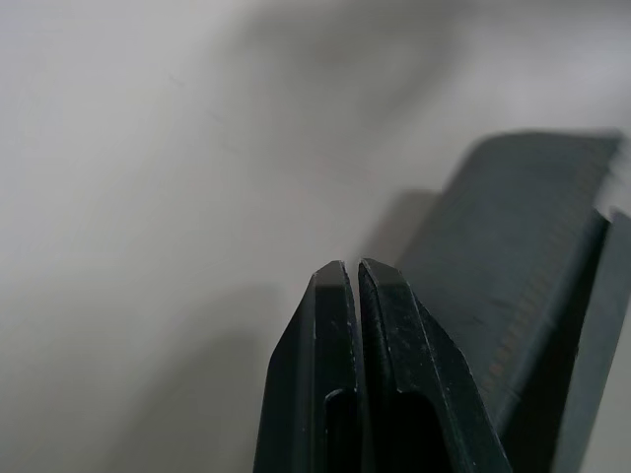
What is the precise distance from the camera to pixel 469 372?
0.205 feet

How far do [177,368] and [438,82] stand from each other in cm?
16.9

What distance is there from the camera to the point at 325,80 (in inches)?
7.25

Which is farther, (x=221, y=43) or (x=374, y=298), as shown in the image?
(x=221, y=43)

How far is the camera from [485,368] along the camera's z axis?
8.3 cm

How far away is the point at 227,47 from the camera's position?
19.0 centimetres

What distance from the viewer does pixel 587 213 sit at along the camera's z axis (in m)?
0.11

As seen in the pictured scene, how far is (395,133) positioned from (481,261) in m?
0.09

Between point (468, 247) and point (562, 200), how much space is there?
0.03 meters

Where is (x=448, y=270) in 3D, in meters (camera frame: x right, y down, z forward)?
(0.036, 0.009, 0.105)

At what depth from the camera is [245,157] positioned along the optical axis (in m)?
0.16

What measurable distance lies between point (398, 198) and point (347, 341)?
0.10m

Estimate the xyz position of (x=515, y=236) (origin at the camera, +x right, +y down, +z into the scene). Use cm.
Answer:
(5.5, 0.0, 10.7)

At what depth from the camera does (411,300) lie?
7.3 centimetres

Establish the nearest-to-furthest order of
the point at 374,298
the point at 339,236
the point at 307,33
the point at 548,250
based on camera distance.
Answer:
the point at 374,298, the point at 548,250, the point at 339,236, the point at 307,33

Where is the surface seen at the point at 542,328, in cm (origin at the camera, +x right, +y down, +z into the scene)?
(5.5, 2.2, 9.4)

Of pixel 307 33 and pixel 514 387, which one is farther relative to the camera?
pixel 307 33

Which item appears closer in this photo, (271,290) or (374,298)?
(374,298)

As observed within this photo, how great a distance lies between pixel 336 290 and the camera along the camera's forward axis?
7.6cm

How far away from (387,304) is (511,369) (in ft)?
0.12

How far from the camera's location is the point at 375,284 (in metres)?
0.08

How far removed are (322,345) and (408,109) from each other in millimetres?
144

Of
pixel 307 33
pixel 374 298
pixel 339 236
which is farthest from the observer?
pixel 307 33
